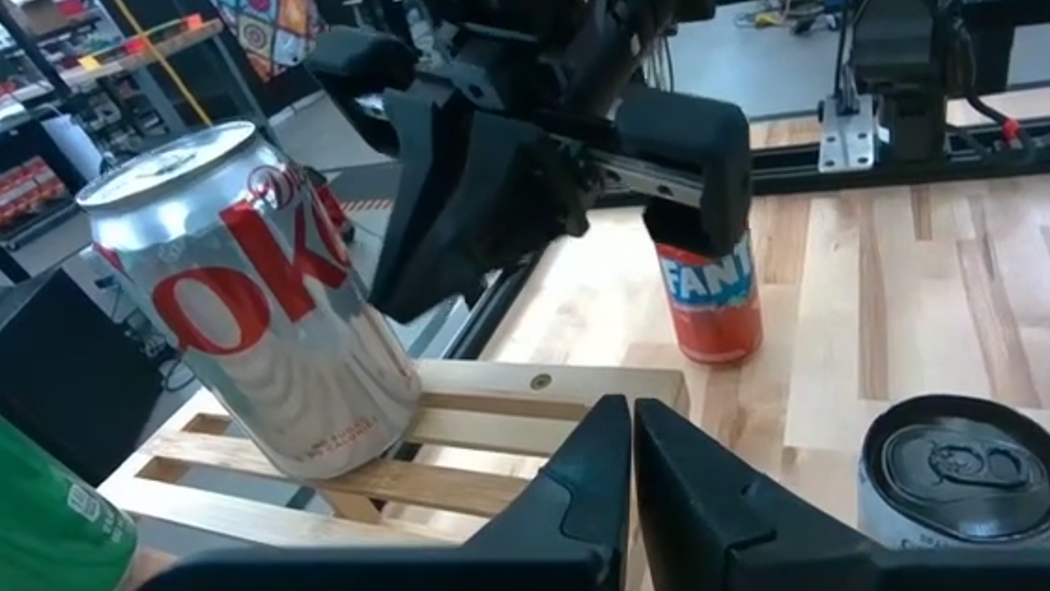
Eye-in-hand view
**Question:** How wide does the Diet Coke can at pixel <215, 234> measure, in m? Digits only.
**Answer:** 0.061

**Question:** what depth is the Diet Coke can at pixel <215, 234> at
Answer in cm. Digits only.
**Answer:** 17.5

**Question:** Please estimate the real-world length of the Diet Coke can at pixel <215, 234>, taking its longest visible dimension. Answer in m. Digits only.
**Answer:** 0.129

